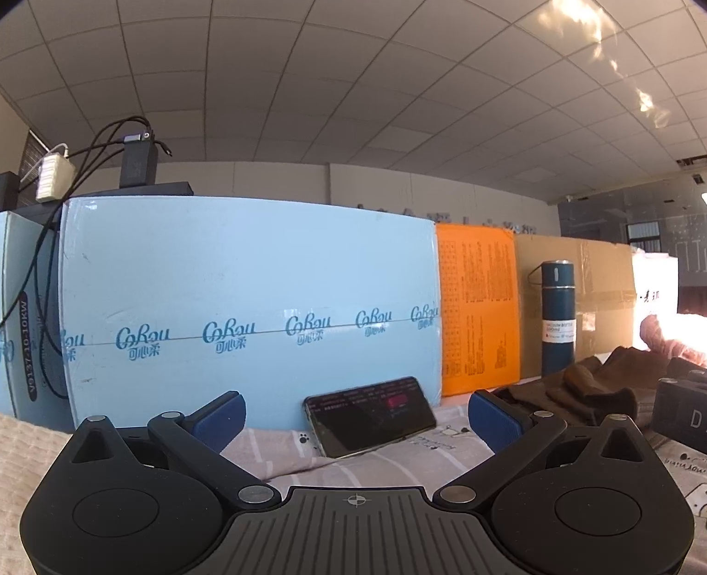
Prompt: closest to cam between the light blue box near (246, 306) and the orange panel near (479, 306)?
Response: That's the light blue box.

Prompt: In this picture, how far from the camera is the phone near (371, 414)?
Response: The phone near (371, 414) sits about 38.0 cm away.

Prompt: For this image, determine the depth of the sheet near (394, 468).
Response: The camera is 27.9 cm from the sheet near (394, 468).

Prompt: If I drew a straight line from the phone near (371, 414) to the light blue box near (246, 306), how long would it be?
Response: Around 18.7 cm.

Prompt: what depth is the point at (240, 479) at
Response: It's about 6.3 cm away.

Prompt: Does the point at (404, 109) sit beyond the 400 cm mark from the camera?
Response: No.

